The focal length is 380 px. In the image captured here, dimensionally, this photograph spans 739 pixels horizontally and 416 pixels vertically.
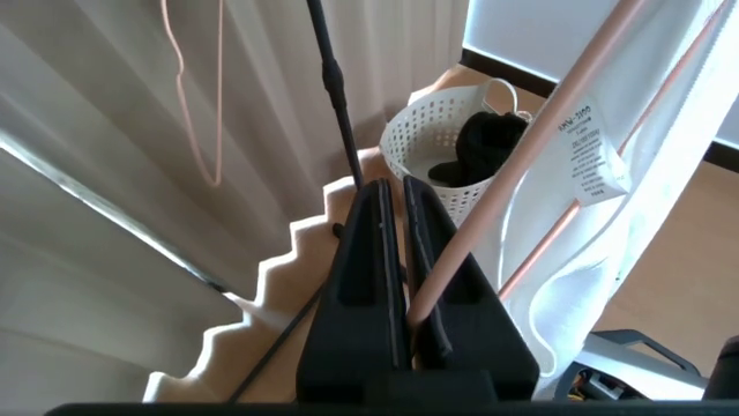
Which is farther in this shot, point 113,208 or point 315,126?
point 315,126

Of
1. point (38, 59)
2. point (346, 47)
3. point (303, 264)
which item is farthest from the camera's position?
point (303, 264)

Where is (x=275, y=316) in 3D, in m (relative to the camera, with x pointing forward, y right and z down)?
(1.220, -0.297, 0.351)

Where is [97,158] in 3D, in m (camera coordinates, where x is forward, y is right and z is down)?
(0.624, -0.452, -0.084)

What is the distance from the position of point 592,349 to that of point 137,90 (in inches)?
42.32

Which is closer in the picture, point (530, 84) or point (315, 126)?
point (315, 126)

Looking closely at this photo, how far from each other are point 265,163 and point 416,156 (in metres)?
0.631

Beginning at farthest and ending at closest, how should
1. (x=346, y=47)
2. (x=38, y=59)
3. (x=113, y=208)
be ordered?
(x=346, y=47)
(x=113, y=208)
(x=38, y=59)

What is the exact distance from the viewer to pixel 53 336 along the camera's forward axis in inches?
28.59

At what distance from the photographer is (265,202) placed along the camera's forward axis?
3.365 feet

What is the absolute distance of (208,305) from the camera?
105.5cm

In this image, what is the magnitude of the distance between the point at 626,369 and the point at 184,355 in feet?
3.786

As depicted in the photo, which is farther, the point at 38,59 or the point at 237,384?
the point at 237,384

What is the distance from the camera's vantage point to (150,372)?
3.309ft

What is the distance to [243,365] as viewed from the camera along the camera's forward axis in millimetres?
1158

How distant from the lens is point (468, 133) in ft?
4.065

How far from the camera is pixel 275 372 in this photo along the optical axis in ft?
3.701

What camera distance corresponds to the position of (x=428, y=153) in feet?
4.580

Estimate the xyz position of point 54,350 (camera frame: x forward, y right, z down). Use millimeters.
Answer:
(744, -625, 286)

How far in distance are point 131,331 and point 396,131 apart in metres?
0.955

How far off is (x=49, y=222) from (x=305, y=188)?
62.9cm

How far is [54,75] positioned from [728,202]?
1.789m

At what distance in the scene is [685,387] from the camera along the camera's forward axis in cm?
81.4
